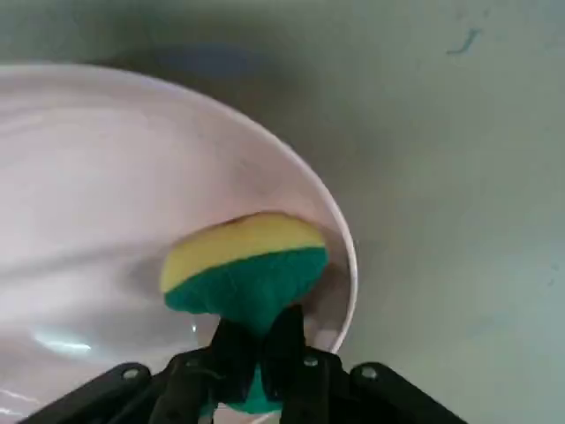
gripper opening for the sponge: 6 cm
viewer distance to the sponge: 14 cm
